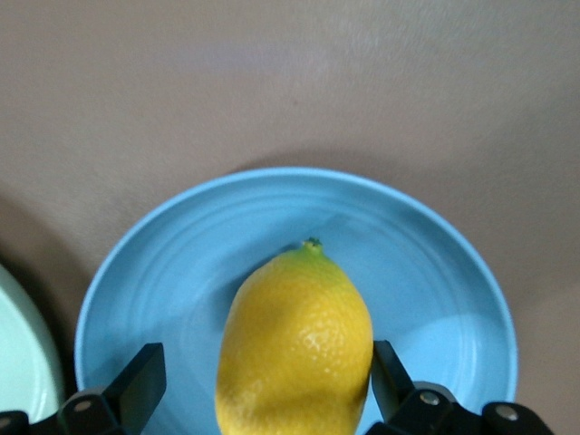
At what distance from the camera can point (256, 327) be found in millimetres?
126

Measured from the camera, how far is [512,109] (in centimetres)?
15.5

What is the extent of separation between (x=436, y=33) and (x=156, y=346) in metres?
0.177

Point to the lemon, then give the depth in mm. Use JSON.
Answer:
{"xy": [294, 344], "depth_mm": 120}

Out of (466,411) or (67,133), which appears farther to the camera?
(67,133)

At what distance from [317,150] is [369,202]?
0.036 metres

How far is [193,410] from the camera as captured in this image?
188 mm

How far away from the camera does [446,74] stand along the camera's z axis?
153mm

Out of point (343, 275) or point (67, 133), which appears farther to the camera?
point (67, 133)

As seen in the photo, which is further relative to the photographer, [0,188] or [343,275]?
[0,188]

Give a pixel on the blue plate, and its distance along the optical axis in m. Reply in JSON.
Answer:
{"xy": [436, 272], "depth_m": 0.157}

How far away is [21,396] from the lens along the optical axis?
18.8cm

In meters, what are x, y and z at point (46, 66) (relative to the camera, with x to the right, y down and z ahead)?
(-0.113, -0.070, 0.159)

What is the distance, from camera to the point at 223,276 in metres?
0.169

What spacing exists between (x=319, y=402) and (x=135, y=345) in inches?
4.12

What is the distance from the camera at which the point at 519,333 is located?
7.14 inches

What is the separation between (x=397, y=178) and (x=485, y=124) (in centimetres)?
4.5

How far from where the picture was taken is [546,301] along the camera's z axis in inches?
6.96

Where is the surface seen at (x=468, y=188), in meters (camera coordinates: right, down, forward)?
(0.083, -0.014, 0.165)
